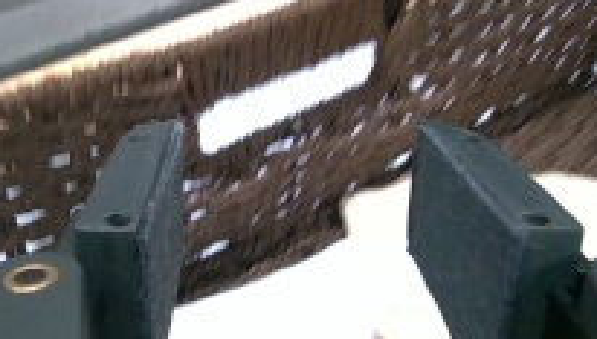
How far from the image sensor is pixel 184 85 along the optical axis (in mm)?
196

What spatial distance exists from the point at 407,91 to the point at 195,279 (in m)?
0.115

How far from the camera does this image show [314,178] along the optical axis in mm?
261

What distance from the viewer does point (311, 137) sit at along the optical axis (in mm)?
244

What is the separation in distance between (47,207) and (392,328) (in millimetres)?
117

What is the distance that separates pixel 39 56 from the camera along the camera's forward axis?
1365 millimetres

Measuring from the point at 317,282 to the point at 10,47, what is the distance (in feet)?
4.470

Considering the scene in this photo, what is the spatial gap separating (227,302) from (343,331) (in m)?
0.044

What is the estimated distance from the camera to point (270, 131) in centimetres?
23.3

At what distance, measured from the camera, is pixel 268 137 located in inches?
9.22

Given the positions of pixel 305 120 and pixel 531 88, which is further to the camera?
pixel 531 88

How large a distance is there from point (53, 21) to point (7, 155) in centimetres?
143.0

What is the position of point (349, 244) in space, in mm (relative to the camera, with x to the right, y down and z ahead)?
(20, 30, 262)

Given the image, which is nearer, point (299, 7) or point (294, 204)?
point (299, 7)

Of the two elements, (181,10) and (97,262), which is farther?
(181,10)

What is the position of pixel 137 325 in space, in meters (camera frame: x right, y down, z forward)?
(-0.019, 0.018, 0.074)

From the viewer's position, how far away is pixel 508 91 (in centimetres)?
30.8

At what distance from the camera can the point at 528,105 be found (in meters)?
0.326

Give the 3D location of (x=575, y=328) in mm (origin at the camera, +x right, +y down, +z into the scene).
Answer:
(30, 17, 73)

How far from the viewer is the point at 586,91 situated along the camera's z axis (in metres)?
0.343

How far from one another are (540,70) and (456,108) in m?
0.056

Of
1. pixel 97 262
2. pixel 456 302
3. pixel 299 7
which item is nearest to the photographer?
pixel 97 262

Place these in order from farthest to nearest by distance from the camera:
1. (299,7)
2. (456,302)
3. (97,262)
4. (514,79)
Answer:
(514,79) → (299,7) → (456,302) → (97,262)
